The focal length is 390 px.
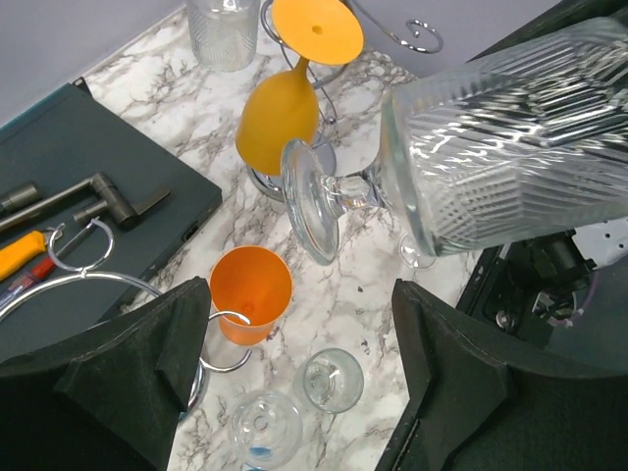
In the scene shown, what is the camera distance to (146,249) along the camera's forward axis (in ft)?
1.629

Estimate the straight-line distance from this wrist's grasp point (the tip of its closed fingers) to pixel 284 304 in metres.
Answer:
0.248

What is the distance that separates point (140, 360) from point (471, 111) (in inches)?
4.60

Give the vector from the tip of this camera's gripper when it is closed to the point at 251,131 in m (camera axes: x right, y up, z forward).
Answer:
(-0.059, 0.128, 0.237)

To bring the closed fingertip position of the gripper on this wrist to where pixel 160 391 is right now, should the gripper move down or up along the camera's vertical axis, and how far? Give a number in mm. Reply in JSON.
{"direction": "down", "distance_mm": 22}

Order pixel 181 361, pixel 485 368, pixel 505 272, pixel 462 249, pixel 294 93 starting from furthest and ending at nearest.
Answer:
pixel 505 272
pixel 294 93
pixel 462 249
pixel 181 361
pixel 485 368

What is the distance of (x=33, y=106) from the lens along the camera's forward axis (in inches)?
21.38

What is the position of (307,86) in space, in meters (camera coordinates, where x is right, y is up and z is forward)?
(-0.009, 0.141, 0.352)

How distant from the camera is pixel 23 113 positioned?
21.13 inches

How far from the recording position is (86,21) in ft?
1.934

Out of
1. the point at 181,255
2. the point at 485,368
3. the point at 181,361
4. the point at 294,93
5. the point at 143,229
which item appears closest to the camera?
the point at 485,368

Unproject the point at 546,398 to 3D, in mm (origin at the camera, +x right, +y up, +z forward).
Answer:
(31, -21, 51)

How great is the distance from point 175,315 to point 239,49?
13.47 inches

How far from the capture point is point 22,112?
58.5cm

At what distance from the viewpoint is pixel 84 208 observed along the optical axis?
476mm

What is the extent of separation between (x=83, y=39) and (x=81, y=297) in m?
0.421

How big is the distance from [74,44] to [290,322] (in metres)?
0.546

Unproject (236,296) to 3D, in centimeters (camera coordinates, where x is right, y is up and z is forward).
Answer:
(-9.6, -6.8, 46.1)

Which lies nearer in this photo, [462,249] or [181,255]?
[462,249]

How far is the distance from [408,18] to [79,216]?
66.8 centimetres

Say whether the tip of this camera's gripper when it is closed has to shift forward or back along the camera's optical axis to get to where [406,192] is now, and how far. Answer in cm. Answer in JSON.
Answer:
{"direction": "back", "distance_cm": 2.2}

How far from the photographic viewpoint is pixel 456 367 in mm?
83

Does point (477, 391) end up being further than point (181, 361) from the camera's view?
No

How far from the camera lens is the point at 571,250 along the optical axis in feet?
1.651

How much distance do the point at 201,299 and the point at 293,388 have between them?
0.411 metres

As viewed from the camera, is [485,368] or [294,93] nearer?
[485,368]

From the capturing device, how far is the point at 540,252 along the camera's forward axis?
1.766 ft
